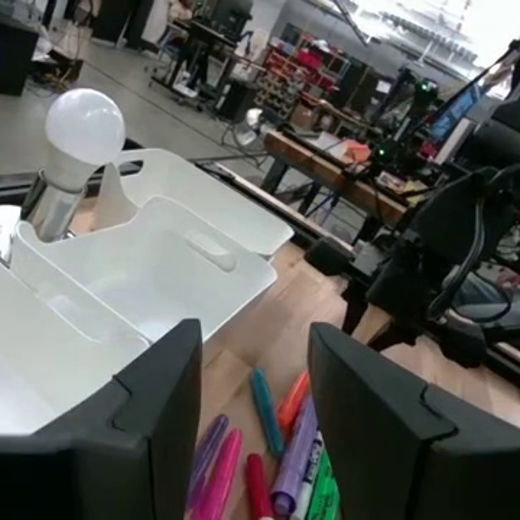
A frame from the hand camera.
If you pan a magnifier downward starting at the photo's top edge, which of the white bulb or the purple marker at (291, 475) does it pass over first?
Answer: the white bulb
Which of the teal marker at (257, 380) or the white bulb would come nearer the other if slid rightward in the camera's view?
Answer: the white bulb
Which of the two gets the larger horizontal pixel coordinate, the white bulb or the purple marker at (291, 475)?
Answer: the purple marker
